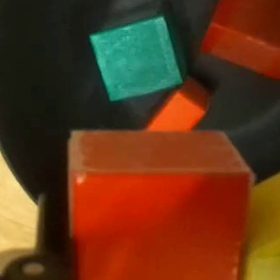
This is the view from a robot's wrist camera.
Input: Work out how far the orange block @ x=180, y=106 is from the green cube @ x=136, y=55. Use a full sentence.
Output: The orange block @ x=180, y=106 and the green cube @ x=136, y=55 are 0.029 m apart.
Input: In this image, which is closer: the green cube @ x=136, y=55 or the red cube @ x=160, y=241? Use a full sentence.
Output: Of the green cube @ x=136, y=55 and the red cube @ x=160, y=241, the camera is closer to the red cube.
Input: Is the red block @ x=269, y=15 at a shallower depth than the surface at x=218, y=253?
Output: nope
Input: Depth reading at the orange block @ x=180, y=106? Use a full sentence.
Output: The range from the camera to the orange block @ x=180, y=106 is 0.278 m.
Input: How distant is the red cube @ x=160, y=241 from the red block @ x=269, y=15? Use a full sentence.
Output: As the crow flies, the red block @ x=269, y=15 to the red cube @ x=160, y=241 is 0.159 m.
